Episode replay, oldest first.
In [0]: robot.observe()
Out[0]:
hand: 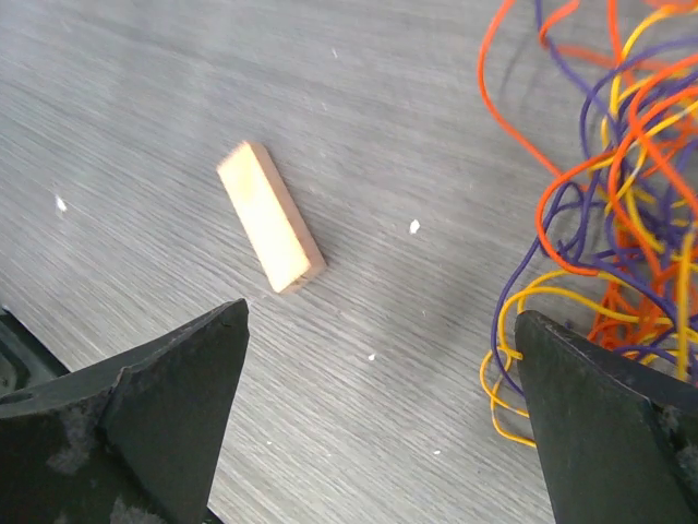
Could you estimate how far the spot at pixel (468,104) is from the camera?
0.193 metres
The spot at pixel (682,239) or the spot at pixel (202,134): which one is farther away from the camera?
The spot at pixel (202,134)
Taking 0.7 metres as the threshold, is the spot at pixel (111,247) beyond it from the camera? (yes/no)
No
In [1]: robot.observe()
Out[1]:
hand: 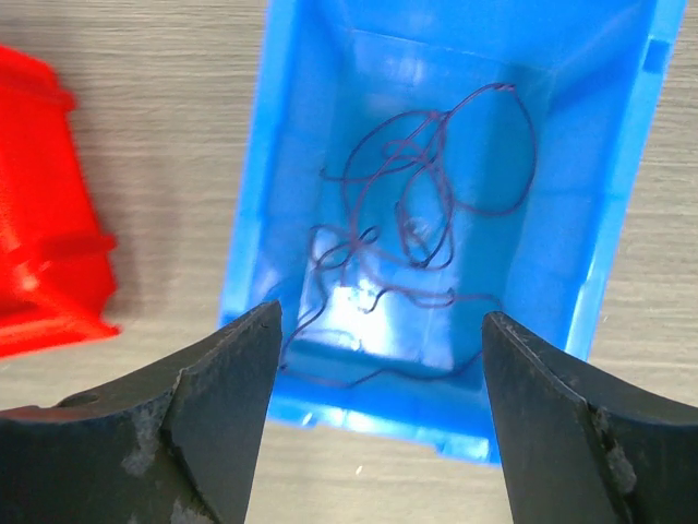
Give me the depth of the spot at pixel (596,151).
0.188 metres
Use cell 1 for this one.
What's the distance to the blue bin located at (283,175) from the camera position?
0.205 metres
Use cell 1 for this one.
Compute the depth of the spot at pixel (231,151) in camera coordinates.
0.301 metres
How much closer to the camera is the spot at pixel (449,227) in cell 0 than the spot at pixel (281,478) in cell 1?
0.129 metres
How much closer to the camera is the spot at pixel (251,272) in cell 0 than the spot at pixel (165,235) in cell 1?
0.057 metres
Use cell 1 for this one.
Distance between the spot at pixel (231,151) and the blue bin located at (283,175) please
0.110 metres
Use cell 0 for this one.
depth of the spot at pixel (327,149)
0.230 metres
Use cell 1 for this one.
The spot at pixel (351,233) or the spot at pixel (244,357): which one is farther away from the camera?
The spot at pixel (351,233)
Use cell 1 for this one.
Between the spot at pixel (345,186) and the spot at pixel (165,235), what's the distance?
0.121 metres
